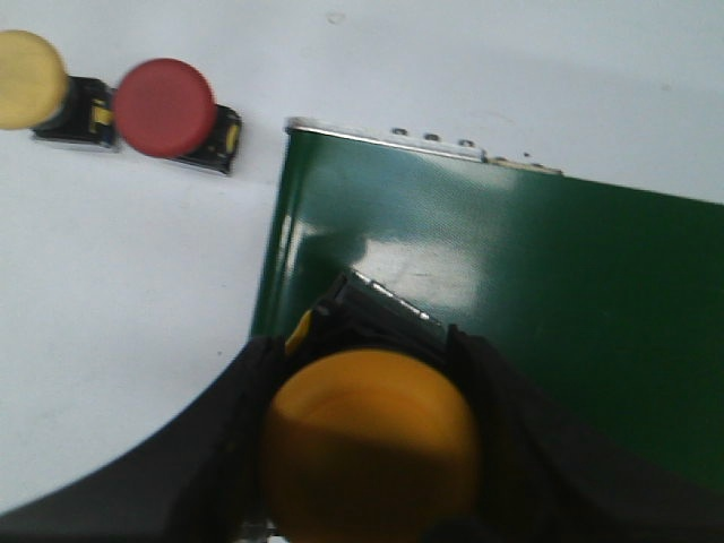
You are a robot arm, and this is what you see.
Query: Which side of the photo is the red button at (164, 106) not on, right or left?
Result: right
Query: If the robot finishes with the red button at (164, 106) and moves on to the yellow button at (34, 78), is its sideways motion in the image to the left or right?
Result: left
